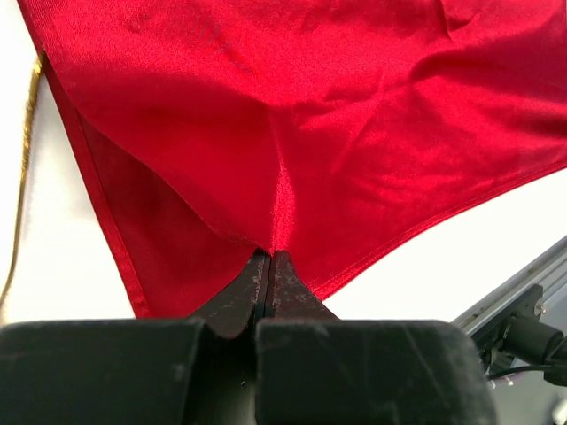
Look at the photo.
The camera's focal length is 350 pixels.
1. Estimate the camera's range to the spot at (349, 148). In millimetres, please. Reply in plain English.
The camera sees the spot at (349, 148) at a depth of 264 mm.
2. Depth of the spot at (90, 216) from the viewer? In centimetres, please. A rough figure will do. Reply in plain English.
The spot at (90, 216) sits 20 cm from the camera.
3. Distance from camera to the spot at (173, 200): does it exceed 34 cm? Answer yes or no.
no
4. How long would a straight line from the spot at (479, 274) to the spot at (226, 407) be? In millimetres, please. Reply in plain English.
Between the spot at (479, 274) and the spot at (226, 407), the distance is 482 mm.
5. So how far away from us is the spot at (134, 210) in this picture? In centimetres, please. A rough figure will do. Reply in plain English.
The depth of the spot at (134, 210) is 21 cm.
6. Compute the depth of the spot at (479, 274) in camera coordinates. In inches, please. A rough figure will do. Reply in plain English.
The depth of the spot at (479, 274) is 18 in.
